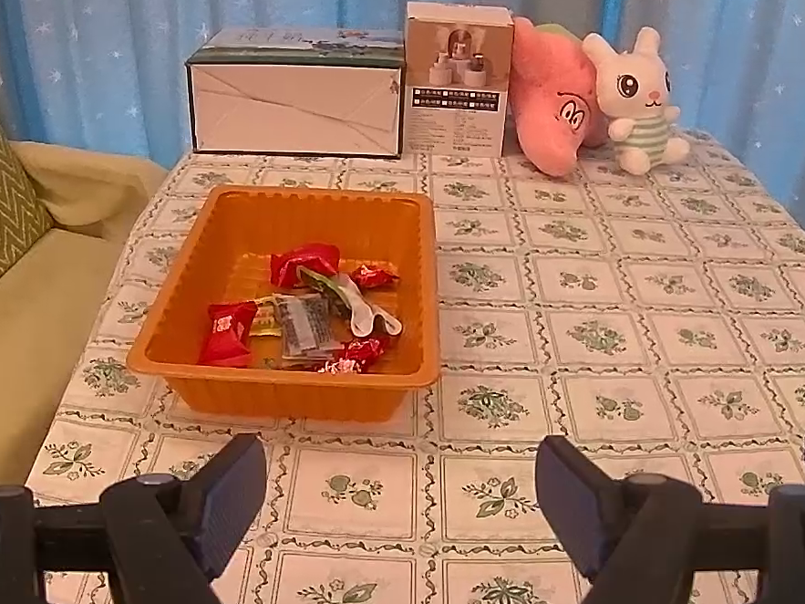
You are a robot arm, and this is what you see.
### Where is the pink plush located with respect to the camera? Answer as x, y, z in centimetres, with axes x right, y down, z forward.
(20.3, -27.0, 85.9)

